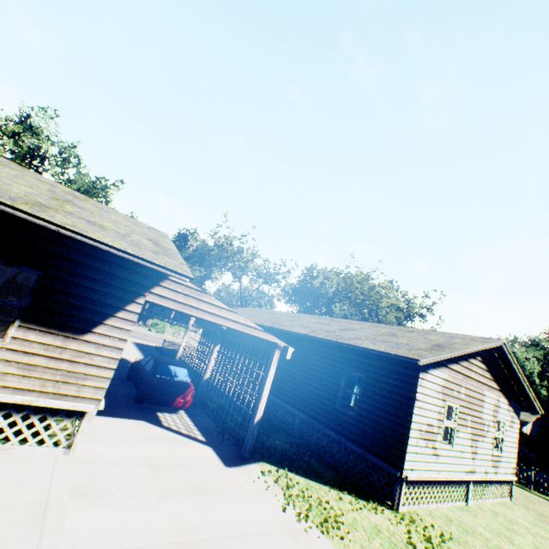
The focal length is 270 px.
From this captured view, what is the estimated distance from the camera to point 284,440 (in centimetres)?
1159

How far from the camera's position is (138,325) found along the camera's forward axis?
44906mm

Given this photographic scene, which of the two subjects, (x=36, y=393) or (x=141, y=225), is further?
(x=141, y=225)

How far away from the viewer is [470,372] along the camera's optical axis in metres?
11.4

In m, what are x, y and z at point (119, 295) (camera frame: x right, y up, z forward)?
(-3.79, -0.51, 6.71)

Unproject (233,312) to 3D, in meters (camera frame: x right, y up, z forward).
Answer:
(-1.24, -1.17, 8.38)

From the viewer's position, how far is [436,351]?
9.28 metres

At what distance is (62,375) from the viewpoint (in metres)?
6.05

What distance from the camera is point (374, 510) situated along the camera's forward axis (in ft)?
26.0

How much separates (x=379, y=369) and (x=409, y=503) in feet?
14.2

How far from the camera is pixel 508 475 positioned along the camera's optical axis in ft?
43.3

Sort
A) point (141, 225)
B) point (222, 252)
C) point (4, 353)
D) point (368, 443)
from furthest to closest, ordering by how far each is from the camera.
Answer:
1. point (222, 252)
2. point (141, 225)
3. point (368, 443)
4. point (4, 353)

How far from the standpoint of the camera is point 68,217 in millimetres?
5922

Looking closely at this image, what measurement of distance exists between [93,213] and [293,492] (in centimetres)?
975

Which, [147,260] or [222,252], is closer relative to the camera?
[147,260]

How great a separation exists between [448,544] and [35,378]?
36.5 ft

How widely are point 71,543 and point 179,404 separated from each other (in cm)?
650

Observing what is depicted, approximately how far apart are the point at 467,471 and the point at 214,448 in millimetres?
10017

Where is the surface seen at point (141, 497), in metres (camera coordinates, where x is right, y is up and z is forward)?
(-2.64, -4.45, 5.46)

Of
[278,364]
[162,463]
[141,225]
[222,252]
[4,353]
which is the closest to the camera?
[4,353]

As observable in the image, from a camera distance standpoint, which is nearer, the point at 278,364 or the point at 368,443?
the point at 368,443

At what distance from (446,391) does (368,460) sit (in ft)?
12.5

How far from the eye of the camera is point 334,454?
1186 centimetres
